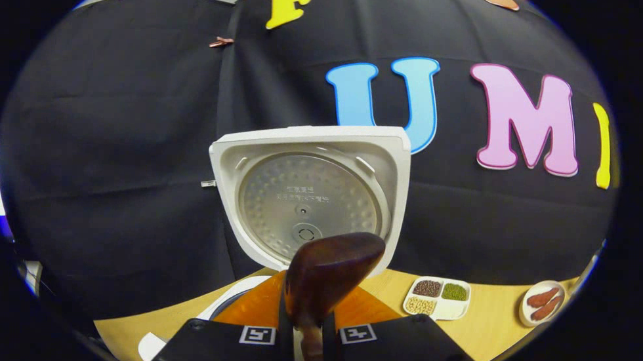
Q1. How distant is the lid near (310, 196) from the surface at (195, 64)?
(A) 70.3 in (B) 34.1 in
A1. (B) 34.1 in

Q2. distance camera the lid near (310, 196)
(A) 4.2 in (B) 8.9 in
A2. (B) 8.9 in

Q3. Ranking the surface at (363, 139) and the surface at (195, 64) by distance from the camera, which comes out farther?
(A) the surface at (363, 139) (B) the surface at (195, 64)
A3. (B) the surface at (195, 64)

